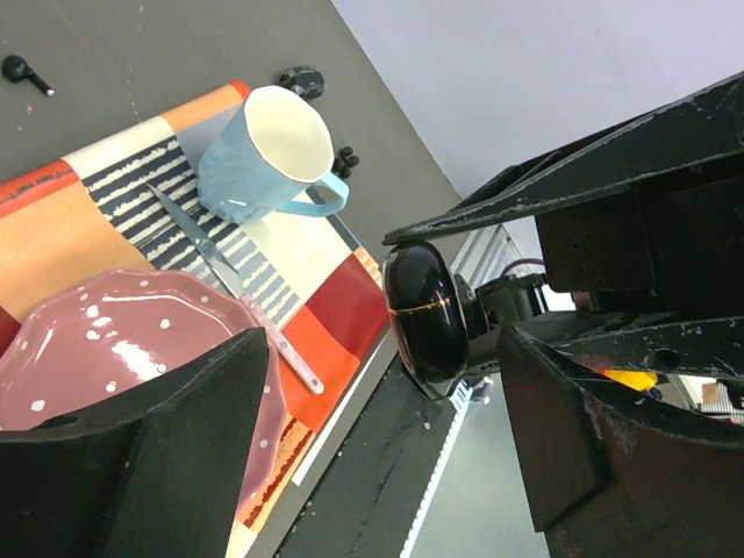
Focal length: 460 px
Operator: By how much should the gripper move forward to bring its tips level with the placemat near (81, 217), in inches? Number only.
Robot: 6.4
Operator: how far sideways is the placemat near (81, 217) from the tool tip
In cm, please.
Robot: 21.8 left
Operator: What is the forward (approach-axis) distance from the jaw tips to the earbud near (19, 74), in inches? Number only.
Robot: 9.4
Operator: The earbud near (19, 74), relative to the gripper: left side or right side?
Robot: left
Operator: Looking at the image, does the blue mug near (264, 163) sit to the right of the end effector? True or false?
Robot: False
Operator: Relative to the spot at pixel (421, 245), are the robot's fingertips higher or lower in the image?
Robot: Lower
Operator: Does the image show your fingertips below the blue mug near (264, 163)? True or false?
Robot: True
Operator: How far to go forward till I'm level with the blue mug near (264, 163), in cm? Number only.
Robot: 19.3
